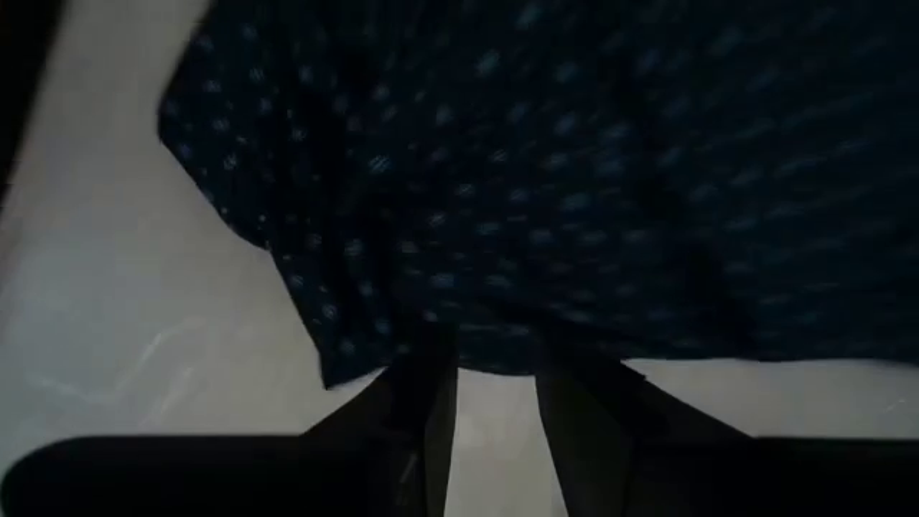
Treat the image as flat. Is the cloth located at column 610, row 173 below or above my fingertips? Above
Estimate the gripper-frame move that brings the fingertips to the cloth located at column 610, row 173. 49 mm to the right / 25 mm up / 93 mm forward
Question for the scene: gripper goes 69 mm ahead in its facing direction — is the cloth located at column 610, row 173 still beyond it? Yep
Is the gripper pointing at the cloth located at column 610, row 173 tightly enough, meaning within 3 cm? Nope
